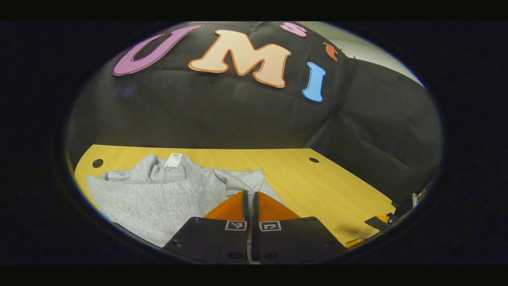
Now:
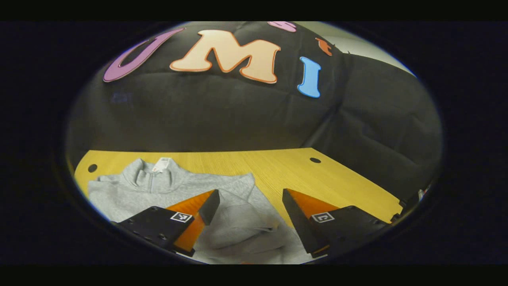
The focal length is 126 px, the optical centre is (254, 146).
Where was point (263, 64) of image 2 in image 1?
[274, 68]
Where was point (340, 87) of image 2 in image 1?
[341, 93]
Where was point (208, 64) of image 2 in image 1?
[226, 66]
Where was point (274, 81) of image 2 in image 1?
[283, 85]
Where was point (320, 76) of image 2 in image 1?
[324, 81]
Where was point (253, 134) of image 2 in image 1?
[259, 134]
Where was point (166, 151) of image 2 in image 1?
[175, 147]
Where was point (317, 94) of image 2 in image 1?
[320, 99]
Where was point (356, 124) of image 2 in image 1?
[353, 127]
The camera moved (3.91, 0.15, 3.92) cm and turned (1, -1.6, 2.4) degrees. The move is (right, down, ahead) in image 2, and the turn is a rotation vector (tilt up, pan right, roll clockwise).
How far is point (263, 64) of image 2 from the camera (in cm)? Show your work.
Match in image 1: (274, 68)
Lens distortion: too large to triangulate
Depth by eye ≈ 36.2 cm
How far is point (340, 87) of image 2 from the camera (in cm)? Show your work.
Match in image 1: (341, 93)
Lens distortion: too large to triangulate
Depth by eye ≈ 49.8 cm
